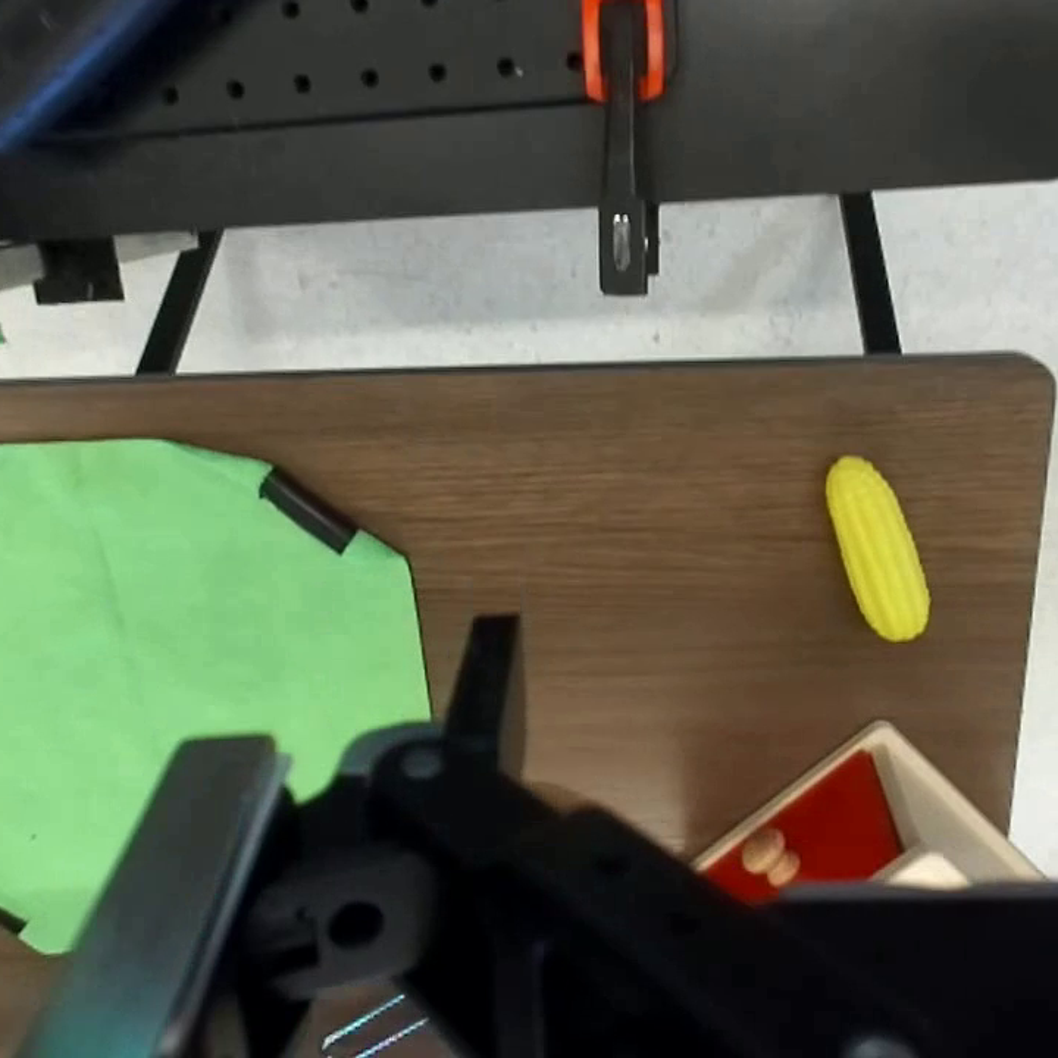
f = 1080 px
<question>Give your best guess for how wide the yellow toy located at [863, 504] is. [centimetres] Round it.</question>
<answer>Something like 3 cm.</answer>
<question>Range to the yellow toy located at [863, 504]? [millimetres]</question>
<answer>About 484 mm.</answer>
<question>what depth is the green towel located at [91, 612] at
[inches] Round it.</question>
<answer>Roughly 21 in from the viewpoint.</answer>
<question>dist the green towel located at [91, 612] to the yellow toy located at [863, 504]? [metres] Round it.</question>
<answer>It comes to 0.38 m.</answer>
